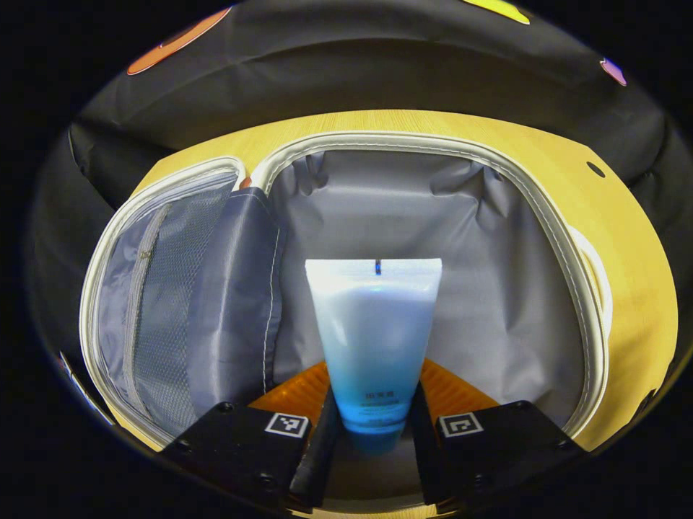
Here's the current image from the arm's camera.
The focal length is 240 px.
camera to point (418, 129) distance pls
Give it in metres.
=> around 0.282m
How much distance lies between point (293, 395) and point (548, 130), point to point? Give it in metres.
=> around 0.642m
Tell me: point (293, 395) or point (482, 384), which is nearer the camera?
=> point (293, 395)
